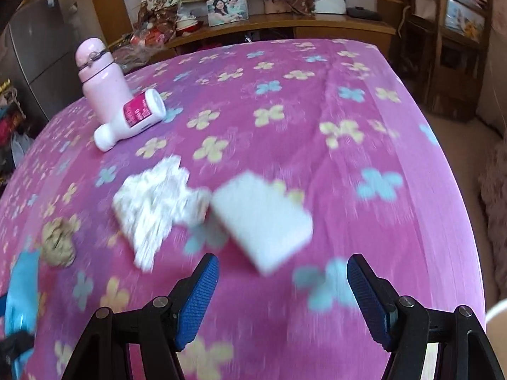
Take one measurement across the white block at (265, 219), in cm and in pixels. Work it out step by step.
Real size ≈ 6.3 cm
Opposite edges: (232, 178), (294, 254)
Size in the image = √((294 - 232)² + (254 - 178)²) = 98 px
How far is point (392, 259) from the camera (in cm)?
13.1
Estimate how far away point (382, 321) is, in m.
0.067
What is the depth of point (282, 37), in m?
1.009
